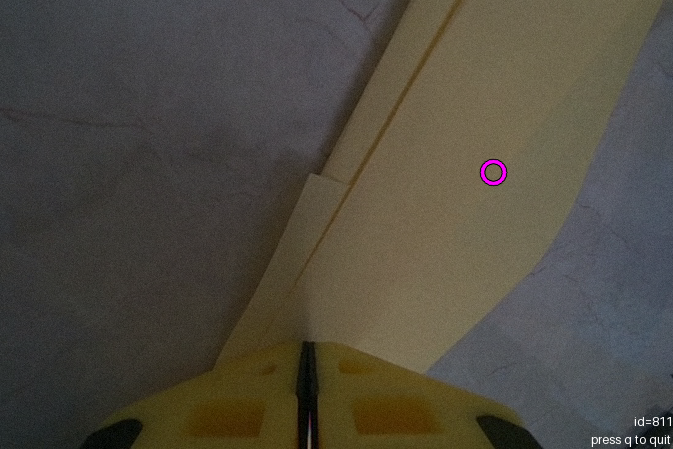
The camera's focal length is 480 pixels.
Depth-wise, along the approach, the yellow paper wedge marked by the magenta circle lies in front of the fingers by 4 cm.
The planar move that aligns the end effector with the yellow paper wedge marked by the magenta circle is 4 cm to the right and 3 cm up.
